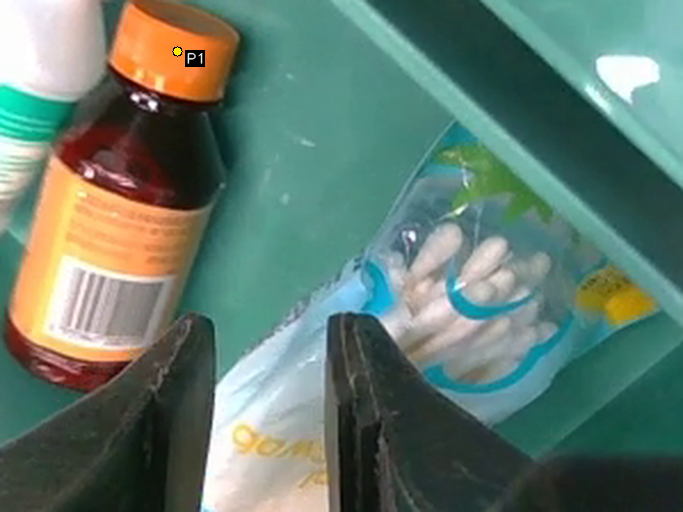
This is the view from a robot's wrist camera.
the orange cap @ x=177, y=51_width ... 0.027 m.
